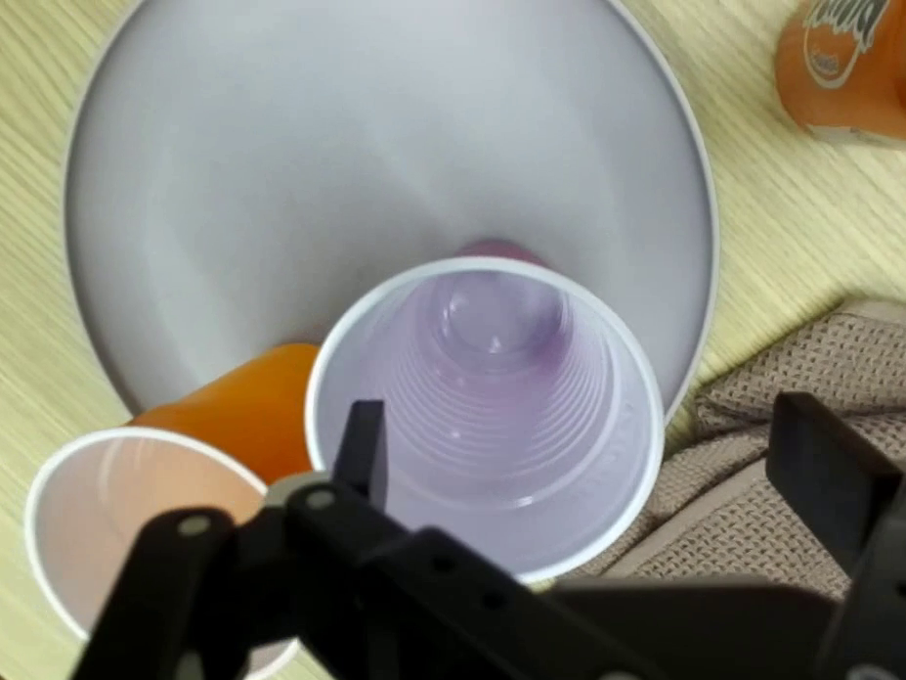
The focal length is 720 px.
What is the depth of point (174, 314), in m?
0.312
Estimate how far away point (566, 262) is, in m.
0.282
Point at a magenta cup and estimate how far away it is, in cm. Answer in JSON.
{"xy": [496, 469], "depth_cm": 23.6}
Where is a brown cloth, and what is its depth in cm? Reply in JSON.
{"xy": [898, 361], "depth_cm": 27.3}
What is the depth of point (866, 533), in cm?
12.5
